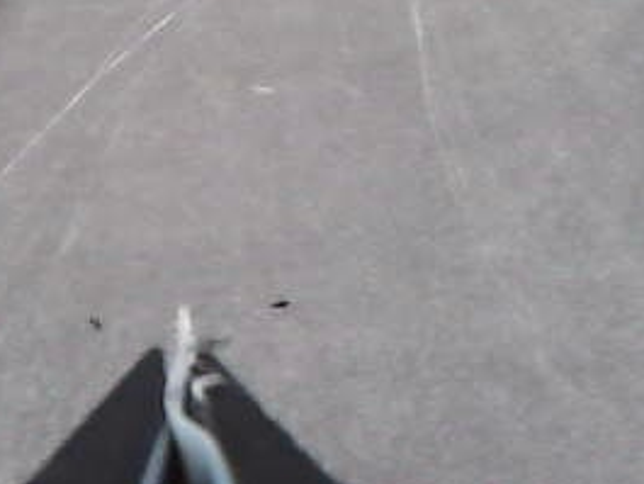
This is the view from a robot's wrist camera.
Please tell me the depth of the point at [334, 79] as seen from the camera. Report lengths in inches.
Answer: 16.5 inches
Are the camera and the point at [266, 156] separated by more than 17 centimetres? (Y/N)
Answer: Y
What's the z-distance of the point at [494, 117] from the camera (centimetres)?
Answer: 39.9 centimetres
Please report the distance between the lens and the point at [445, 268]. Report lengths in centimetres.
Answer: 33.2 centimetres
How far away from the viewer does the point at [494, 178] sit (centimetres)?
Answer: 36.8 centimetres
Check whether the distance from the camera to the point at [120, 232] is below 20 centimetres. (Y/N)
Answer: N
